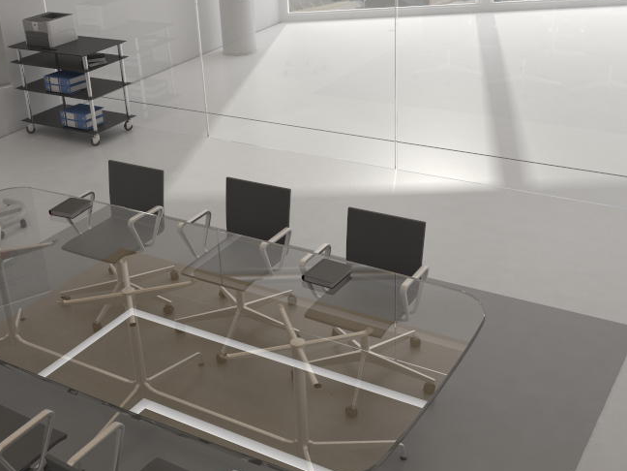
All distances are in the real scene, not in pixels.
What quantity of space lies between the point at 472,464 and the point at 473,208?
2.69 meters

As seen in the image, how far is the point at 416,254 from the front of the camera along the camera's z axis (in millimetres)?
4278

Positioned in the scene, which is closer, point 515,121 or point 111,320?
point 111,320

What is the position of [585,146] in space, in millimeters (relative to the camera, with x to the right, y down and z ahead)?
(1895, -620, 6084)

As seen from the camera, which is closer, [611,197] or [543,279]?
[543,279]

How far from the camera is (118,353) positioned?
11.3 feet

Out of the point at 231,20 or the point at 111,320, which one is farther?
the point at 231,20

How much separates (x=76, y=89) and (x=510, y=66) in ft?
12.8

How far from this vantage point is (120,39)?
7.85m

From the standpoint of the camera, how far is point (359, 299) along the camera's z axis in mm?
3741

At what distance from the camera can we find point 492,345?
4.67 meters

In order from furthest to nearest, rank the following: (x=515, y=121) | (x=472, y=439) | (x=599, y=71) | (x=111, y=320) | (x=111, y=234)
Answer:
(x=515, y=121) > (x=599, y=71) > (x=111, y=234) > (x=472, y=439) > (x=111, y=320)

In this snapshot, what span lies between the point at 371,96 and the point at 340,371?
12.7ft

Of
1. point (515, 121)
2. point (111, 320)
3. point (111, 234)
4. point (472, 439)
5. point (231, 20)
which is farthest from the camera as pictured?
point (231, 20)

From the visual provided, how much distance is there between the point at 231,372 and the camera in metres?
3.29

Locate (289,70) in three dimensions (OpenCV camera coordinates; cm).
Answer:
(-20, -136, 705)

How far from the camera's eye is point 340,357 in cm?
336

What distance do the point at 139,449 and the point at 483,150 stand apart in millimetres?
3626

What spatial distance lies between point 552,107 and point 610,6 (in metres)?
0.79

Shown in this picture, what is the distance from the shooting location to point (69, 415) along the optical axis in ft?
13.9

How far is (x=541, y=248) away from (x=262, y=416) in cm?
312

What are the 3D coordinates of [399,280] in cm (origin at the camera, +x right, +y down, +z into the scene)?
(38, 20, 388)

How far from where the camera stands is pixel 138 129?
8096mm
